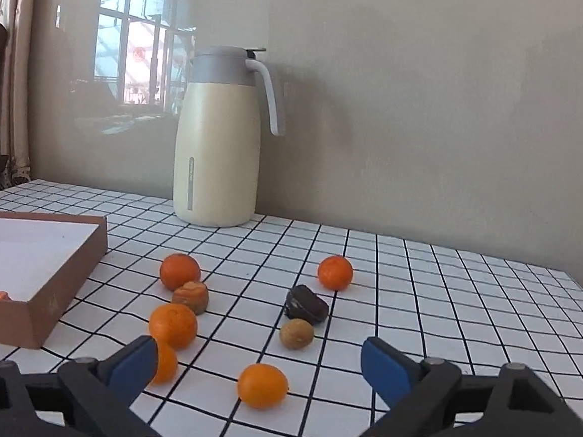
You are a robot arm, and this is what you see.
Question: Which statement about distance from the camera is true: the cream thermal jug is nearer or the brown round fruit at pixel column 296, row 334 is nearer?
Answer: the brown round fruit is nearer

Question: Is it a mistake to try to cover the cream thermal jug with a cloth cut exactly to the outline of the brown round fruit at pixel column 296, row 334?
Answer: yes

Question: True or false: the brown round fruit at pixel column 296, row 334 is not larger than the cream thermal jug in real life?
Answer: true

Question: If they were matching objects, which would take up fewer pixels in this wrist-camera shot, the cream thermal jug or the brown round fruit at pixel column 296, row 334?
Answer: the cream thermal jug

Question: If I pad the canvas so the shallow brown cardboard box at pixel column 28, row 323 ends up centred, which side needs the extra padding, left or right?
Answer: left

Question: Suppose the photo fades out column by column, beginning on the right. Is the shallow brown cardboard box at pixel column 28, row 323 gone before the middle of the picture?
Answer: no

